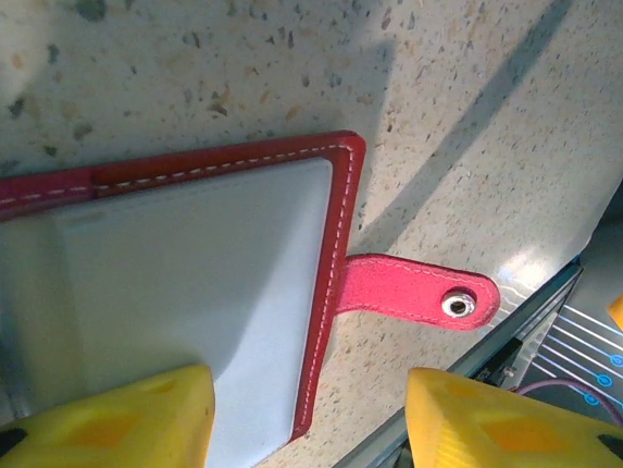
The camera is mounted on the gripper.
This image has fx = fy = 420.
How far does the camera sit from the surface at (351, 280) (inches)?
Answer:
4.9 inches
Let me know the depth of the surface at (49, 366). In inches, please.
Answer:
2.6 inches
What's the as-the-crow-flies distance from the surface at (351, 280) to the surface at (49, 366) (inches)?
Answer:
3.1 inches
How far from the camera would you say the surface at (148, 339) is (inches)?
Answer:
3.0 inches
